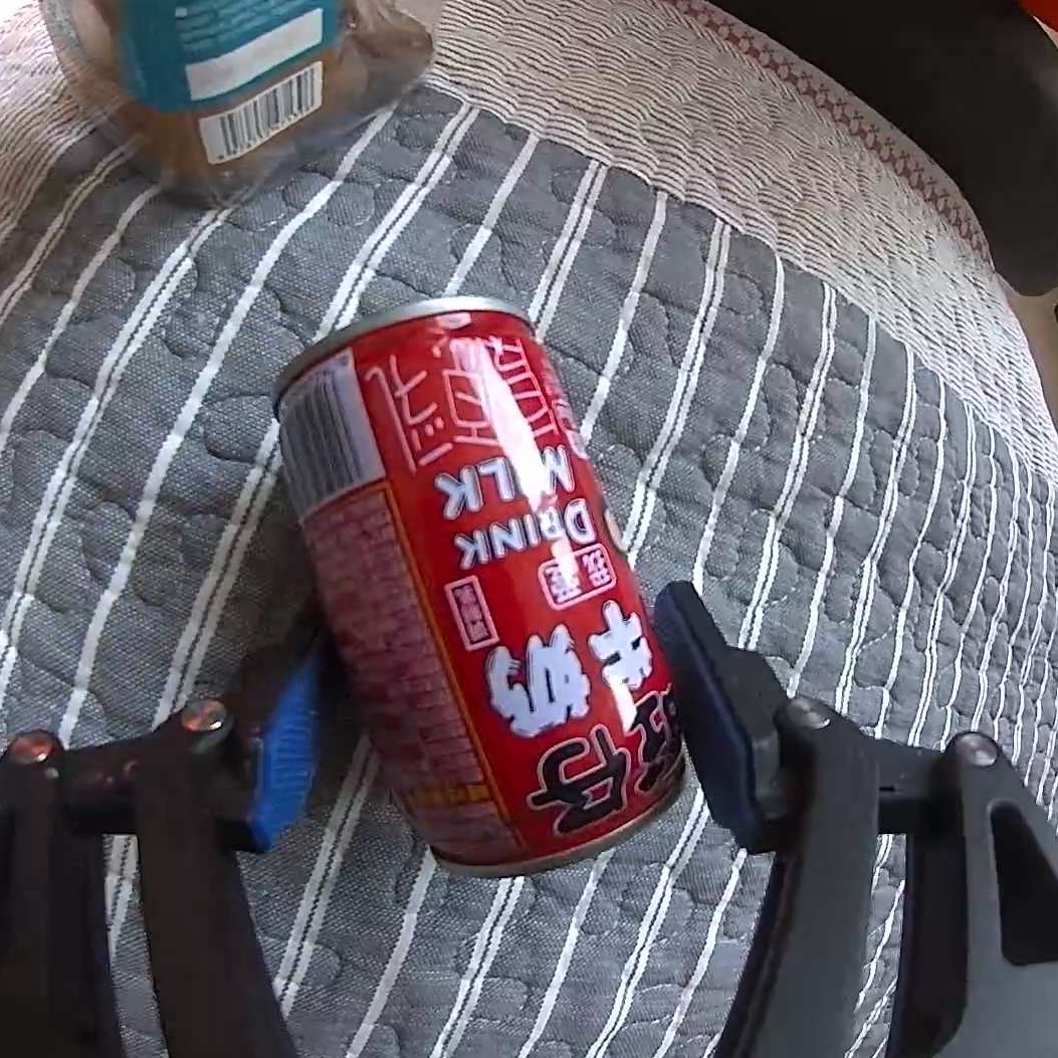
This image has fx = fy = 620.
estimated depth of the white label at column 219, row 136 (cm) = 12.5
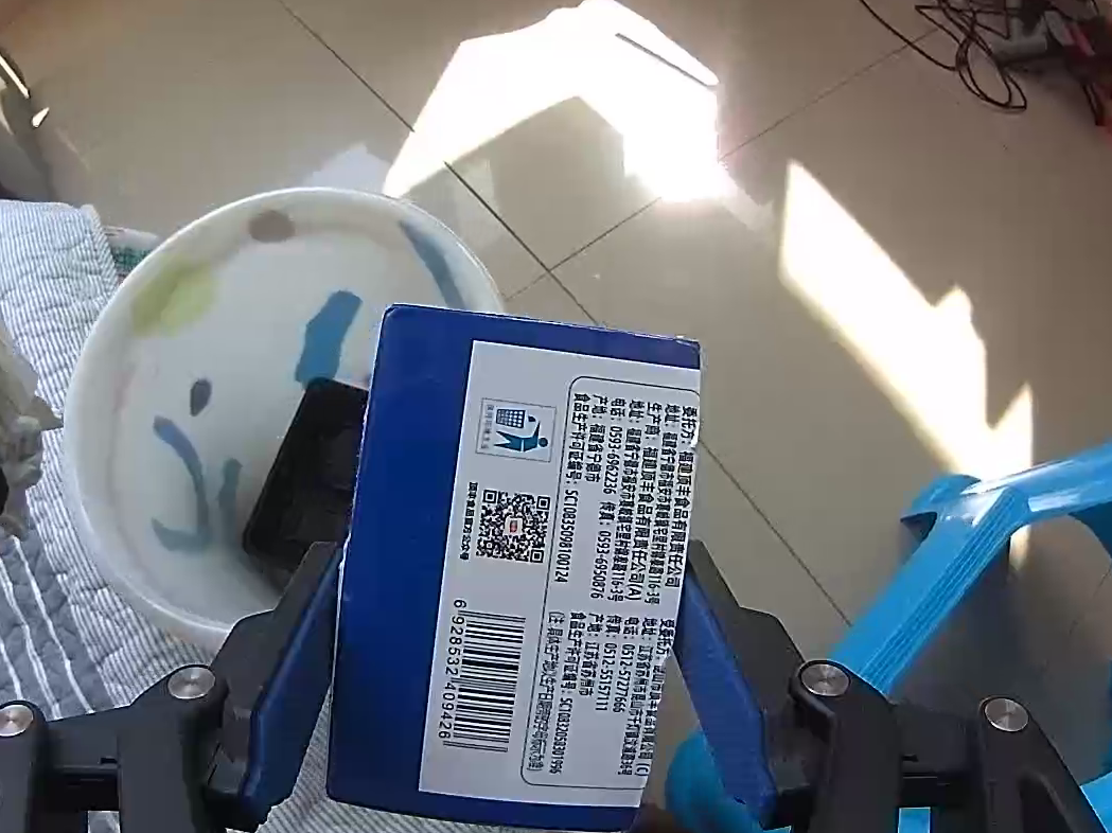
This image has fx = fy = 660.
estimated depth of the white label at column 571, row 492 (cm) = 9.6
